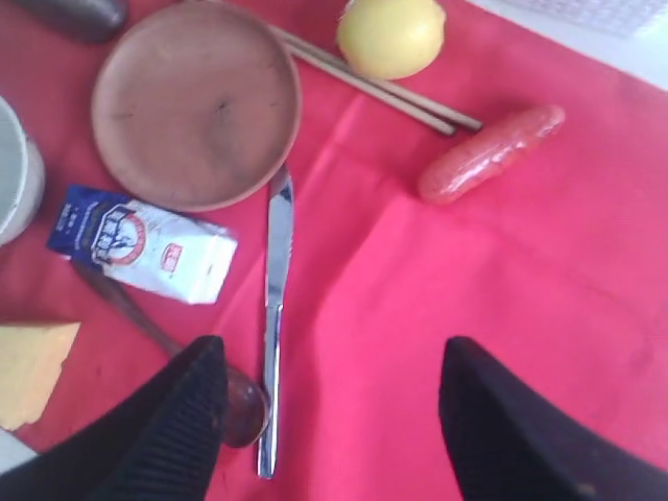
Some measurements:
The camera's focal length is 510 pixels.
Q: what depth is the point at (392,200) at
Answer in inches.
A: Depth: 13 inches.
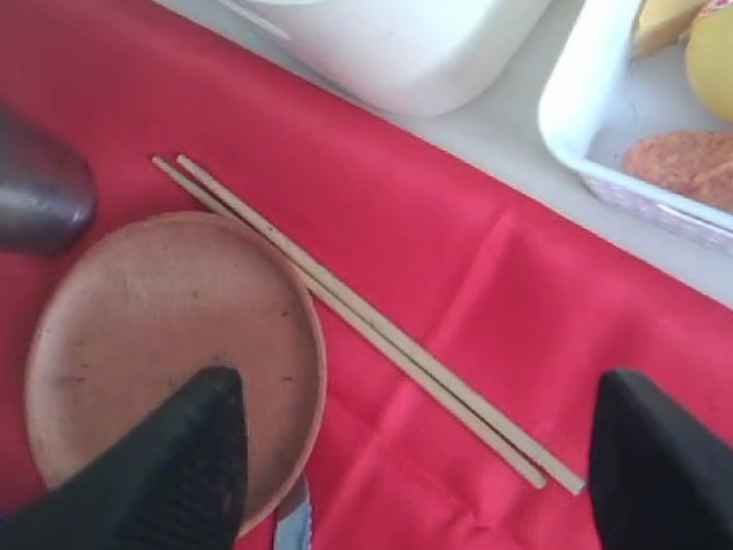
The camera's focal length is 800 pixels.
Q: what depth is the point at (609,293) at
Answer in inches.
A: Depth: 13 inches.
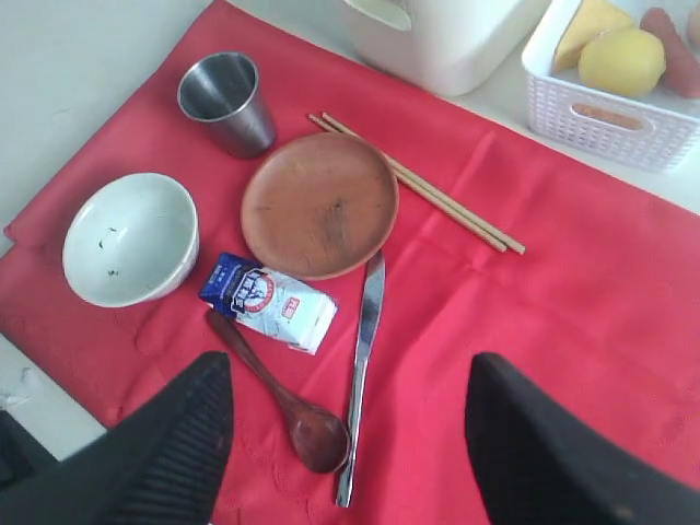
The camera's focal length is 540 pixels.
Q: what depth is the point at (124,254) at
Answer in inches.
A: Depth: 21 inches.
